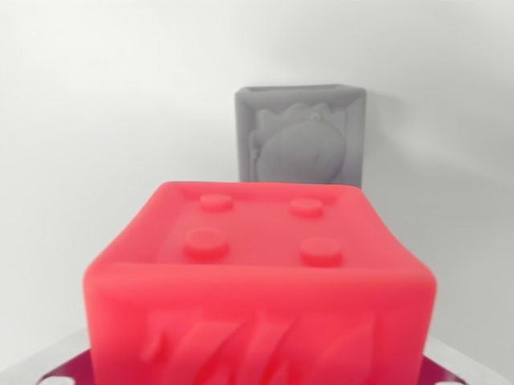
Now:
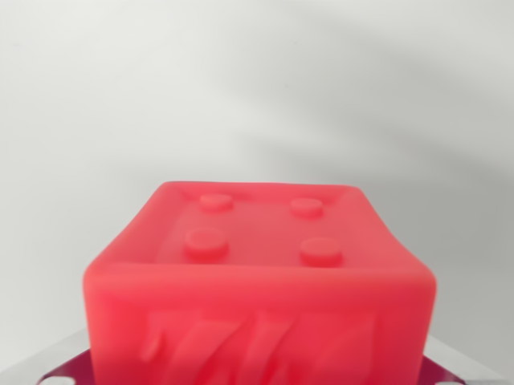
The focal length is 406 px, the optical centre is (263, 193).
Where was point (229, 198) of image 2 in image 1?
moved
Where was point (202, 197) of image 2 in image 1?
moved
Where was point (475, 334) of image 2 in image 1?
out of view
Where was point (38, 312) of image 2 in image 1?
out of view
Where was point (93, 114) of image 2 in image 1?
out of view
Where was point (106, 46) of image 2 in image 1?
out of view
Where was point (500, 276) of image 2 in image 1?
out of view
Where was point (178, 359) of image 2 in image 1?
moved
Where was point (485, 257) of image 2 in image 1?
out of view
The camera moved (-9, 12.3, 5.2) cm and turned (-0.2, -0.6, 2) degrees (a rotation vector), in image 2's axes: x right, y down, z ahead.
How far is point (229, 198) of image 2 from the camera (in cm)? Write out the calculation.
Same point in image 1: it moved, so can't triangulate
Estimated depth ≈ 9.4 cm
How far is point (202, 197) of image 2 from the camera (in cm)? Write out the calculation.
Same point in image 1: it moved, so can't triangulate
Estimated depth ≈ 9.4 cm
